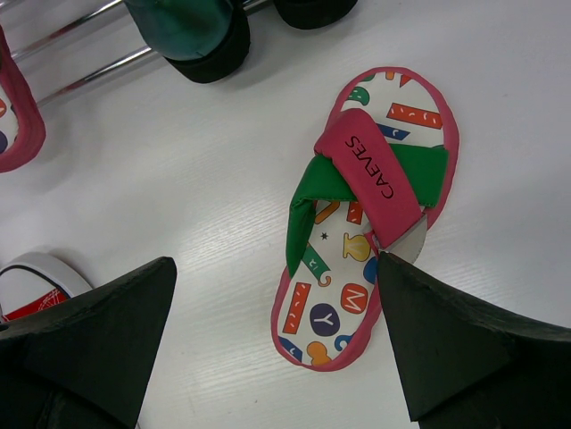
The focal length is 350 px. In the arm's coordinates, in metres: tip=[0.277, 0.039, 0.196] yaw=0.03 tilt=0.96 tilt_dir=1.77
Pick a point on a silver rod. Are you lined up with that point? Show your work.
Silver rod: at (38, 45)
Spot straight below the gripper: (319, 251)
Gap right in the image: about -0.304 m
Gap up in the image: about 0.221 m
Image right, in the arm's axes = (cos(yaw), sin(yaw)) = (cos(0.03), sin(0.03)) = (1.000, 0.030)
Image up, in the arm's axes = (-sin(yaw), cos(yaw)) = (-0.030, 1.000)
Move = gap right * image right + gap up * image up = -0.304 * (1.000, 0.030) + 0.221 * (-0.030, 1.000) = (-0.311, 0.212) m
Goal = tip + move = (0.277, 0.039) + (-0.311, 0.212) = (-0.034, 0.251) m
Length of the move = sqrt((-0.311)^2 + 0.212^2) = 0.376 m
Lined up (within 0.02 m)? 0.376 >= 0.02, so no
